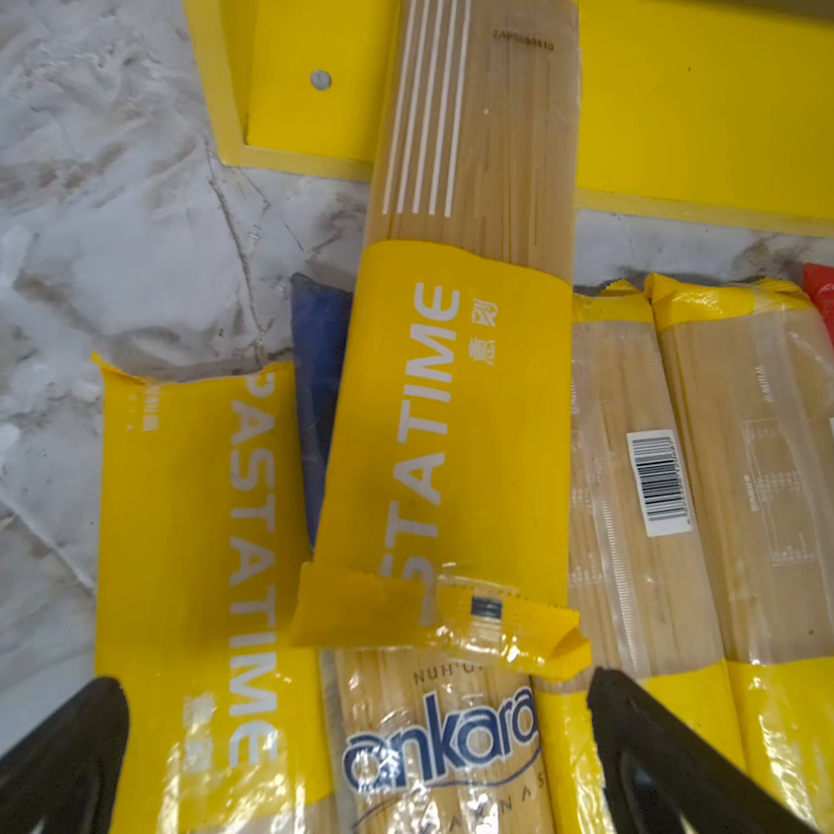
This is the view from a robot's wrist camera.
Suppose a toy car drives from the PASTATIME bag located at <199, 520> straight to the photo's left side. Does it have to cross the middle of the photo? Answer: No.
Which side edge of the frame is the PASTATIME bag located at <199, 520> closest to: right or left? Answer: Left.
